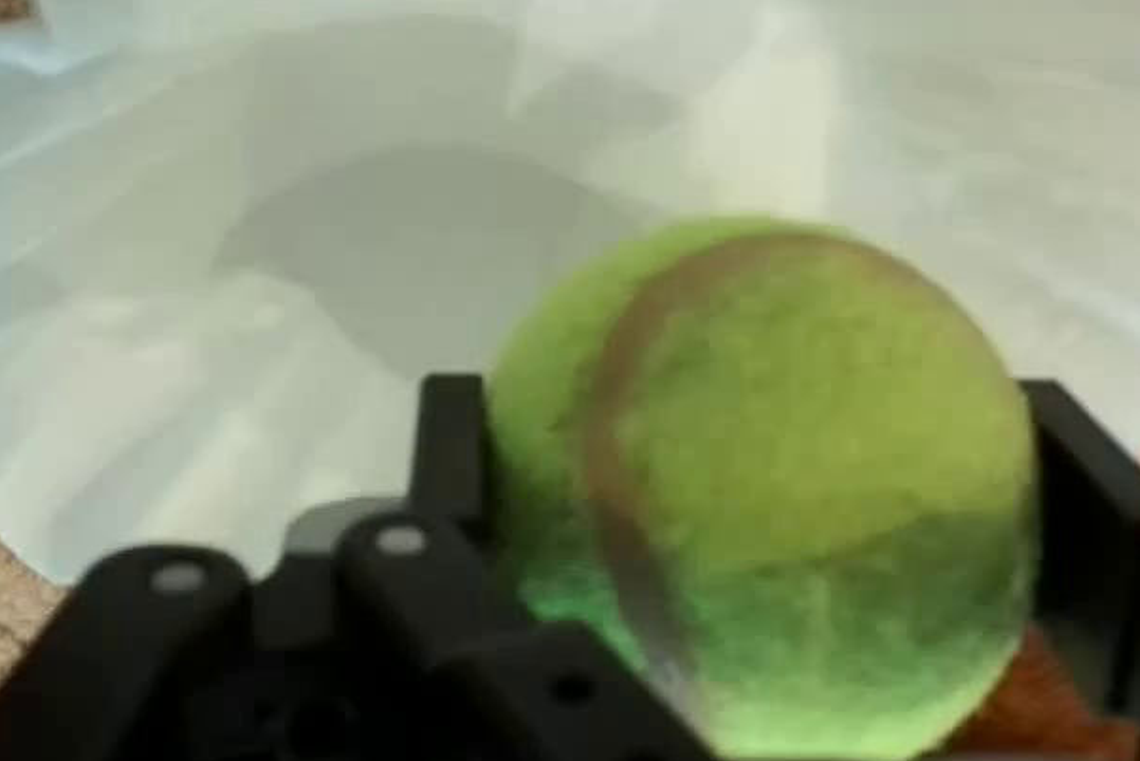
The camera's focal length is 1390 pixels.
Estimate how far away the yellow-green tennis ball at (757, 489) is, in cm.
14.0
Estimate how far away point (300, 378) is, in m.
0.203
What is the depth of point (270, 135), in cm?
18.7
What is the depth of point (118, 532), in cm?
19.0
